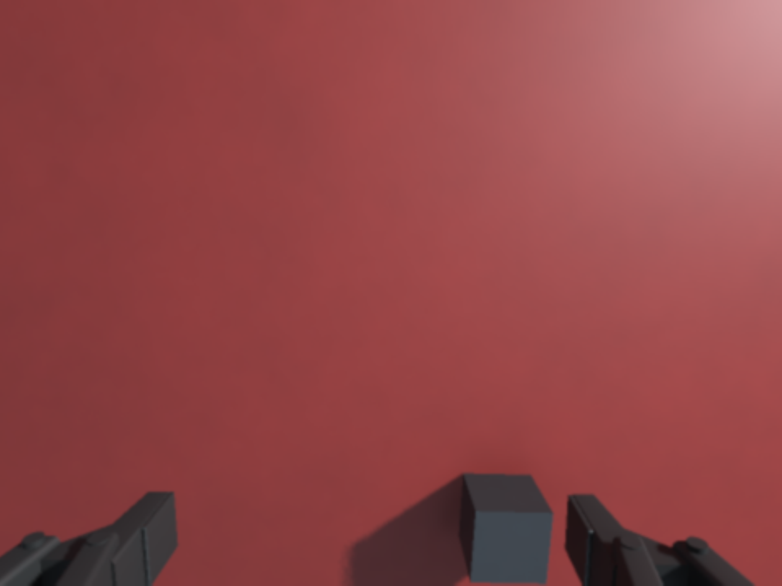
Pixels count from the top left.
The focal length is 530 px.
1. the move, not forward, that aims the claw at the block? I need it in inches. Positive means right and up.
2.4, -3.0
2. In the approach direction, what's the distance between the fingertips and the block? I need it in inches.
4.4
3. fingertips—the surface at (342, 174) distance? I need it in inches.
7.2
4. Where's the surface at (222, 15) relative to you, gripper frame, all three ways? I need it in inches. Positive means right and up and forward.
-3.2, 7.2, 5.8
